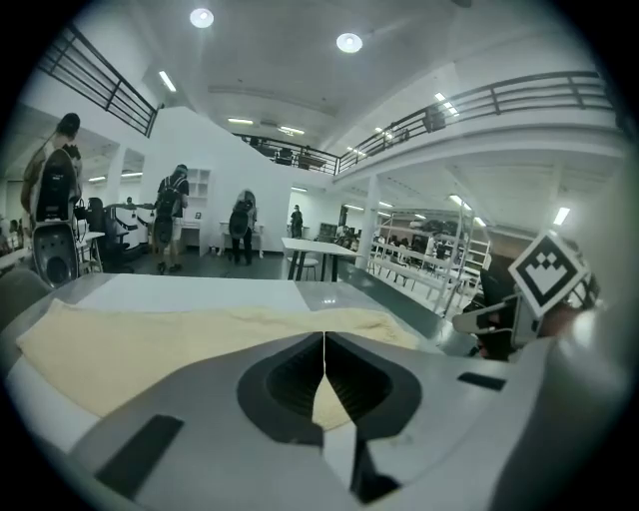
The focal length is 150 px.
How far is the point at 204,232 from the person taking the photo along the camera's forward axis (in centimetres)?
291.6

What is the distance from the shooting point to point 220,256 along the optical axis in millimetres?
3006

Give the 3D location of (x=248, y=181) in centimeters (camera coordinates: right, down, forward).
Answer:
(-181.4, -185.8, 326.3)

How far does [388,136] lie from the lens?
3273mm

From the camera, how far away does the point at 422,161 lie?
212.0 cm

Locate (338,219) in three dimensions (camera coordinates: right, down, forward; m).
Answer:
(0.818, -1.831, 7.172)

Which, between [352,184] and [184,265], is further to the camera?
[352,184]

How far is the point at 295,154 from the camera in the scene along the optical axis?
5.128m

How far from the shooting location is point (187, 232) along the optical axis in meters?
2.990

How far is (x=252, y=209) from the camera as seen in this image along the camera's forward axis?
8.505 feet

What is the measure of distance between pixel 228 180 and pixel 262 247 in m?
1.848

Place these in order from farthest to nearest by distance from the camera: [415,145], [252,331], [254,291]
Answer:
[415,145]
[254,291]
[252,331]

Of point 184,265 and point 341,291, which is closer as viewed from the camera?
point 341,291

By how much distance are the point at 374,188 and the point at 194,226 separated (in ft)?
13.975

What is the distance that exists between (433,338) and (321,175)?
233.33 inches

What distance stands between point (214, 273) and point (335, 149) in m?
8.078

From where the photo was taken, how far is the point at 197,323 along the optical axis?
0.258 m

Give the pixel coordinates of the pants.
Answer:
(180,339)
